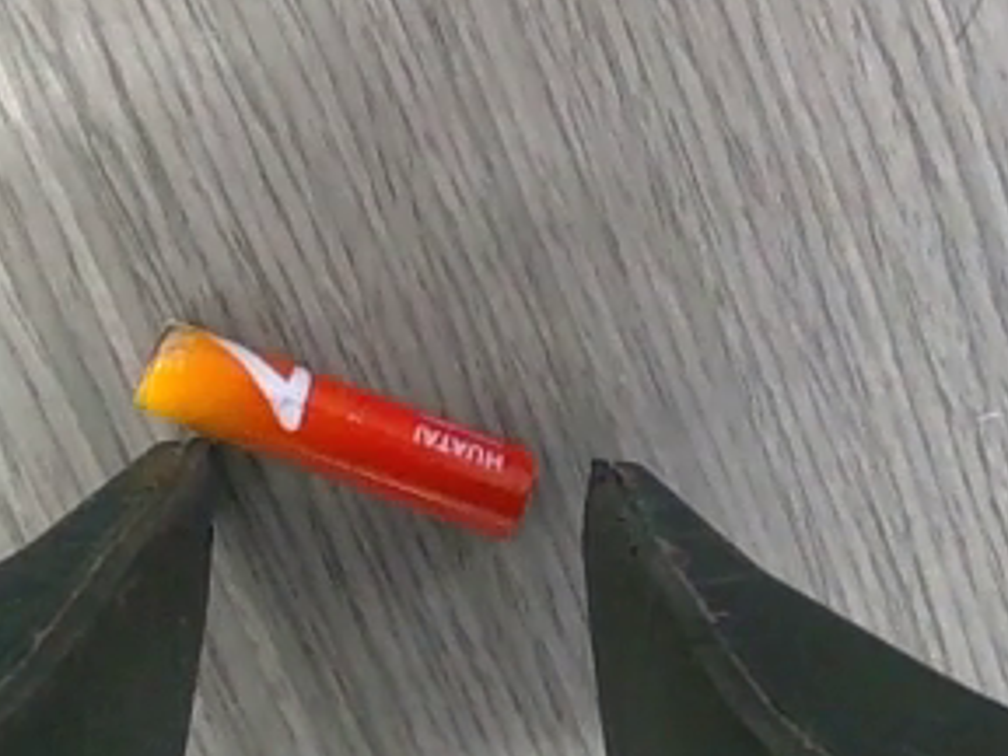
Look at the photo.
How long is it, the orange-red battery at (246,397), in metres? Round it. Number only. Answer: 0.04
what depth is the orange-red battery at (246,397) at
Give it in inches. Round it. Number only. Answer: 6
